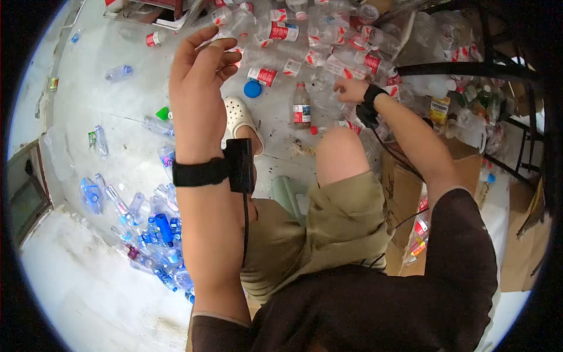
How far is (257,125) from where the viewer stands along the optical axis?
0.66 meters

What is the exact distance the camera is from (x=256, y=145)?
62.0cm

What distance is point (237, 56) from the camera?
7.00 inches

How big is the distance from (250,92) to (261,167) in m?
0.30

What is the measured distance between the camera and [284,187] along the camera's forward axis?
2.305ft

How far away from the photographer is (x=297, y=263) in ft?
1.19

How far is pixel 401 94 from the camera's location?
48.4cm

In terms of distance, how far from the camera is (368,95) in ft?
1.10

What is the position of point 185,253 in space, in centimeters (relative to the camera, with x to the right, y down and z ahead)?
(-13.0, 10.9, 19.8)

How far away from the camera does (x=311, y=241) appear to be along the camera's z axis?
39.9 centimetres

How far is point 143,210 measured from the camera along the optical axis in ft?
2.35

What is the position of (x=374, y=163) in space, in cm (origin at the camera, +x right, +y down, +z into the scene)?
(41.9, -3.8, 74.6)

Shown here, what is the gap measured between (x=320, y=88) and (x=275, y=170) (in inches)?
14.51

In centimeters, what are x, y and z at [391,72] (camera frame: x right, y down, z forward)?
(39.0, -35.8, 48.8)
